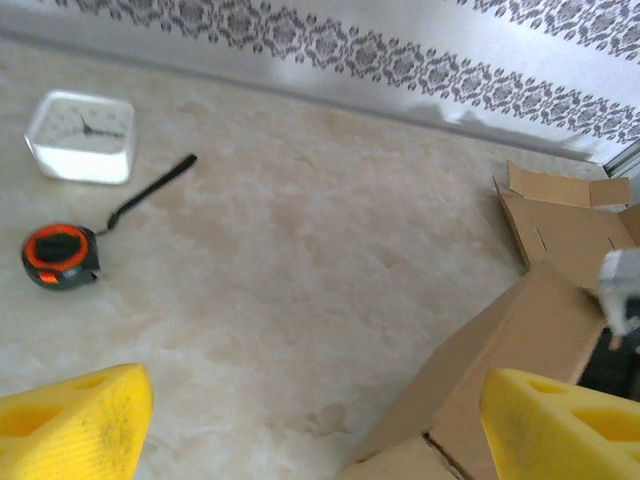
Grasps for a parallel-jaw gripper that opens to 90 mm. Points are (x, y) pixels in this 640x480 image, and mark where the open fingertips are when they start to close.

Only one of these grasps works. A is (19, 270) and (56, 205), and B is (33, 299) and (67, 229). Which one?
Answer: B

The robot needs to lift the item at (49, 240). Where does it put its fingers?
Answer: [[16, 283], [113, 247]]

